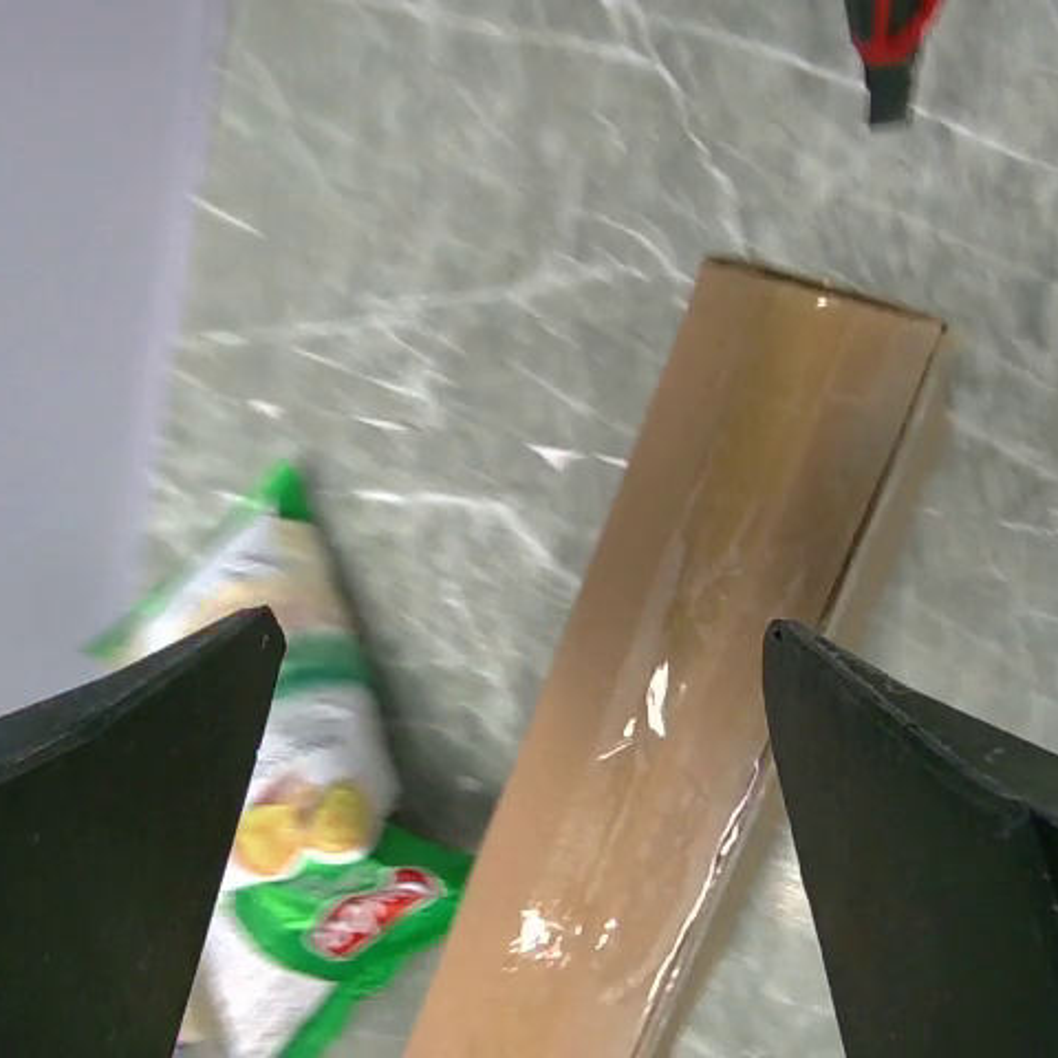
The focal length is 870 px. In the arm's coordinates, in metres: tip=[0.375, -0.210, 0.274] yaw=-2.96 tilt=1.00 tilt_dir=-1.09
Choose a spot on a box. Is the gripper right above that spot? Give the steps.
Box: at (790, 439)
Spot straight below the gripper: (658, 619)
Offset right in the image ~ 0.033 m
Offset up in the image ~ 0.044 m
Image right, in the arm's axes = (cos(yaw), sin(yaw)) = (cos(-2.96), sin(-2.96)) = (-0.984, -0.181)
Image up, in the arm's axes = (-sin(yaw), cos(yaw)) = (0.181, -0.984)
Move = offset right * image right + offset up * image up = 0.033 * (-0.984, -0.181) + 0.044 * (0.181, -0.984) = (-0.025, -0.049) m
New position = tip + move = (0.375, -0.210) + (-0.025, -0.049) = (0.350, -0.259) m
Length of the move = sqrt((-0.025)**2 + (-0.049)**2) = 0.055 m
Lined up (within 0.02 m)? 0.055 >= 0.02, so no
